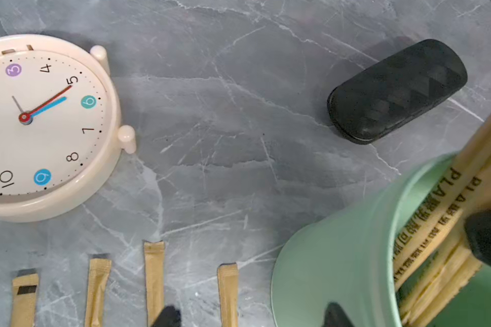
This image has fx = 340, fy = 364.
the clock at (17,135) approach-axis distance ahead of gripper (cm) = 14.2
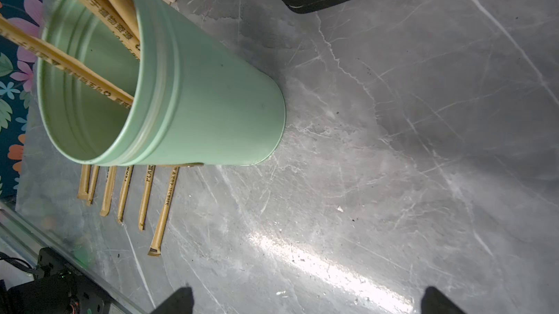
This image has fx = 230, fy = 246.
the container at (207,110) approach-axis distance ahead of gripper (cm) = 9.1
